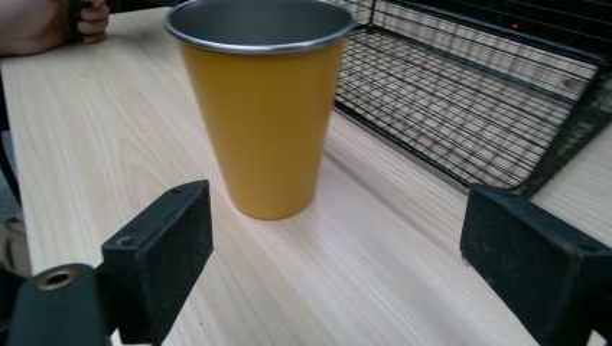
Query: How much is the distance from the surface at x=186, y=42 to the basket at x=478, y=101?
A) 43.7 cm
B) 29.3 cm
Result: B) 29.3 cm
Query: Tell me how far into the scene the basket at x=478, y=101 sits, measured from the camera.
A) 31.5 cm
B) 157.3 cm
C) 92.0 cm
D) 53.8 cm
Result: A) 31.5 cm
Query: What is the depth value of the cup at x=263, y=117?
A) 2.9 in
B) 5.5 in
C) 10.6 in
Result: B) 5.5 in
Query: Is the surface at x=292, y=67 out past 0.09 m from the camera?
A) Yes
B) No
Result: A) Yes
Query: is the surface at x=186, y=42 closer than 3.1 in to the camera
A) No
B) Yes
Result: A) No
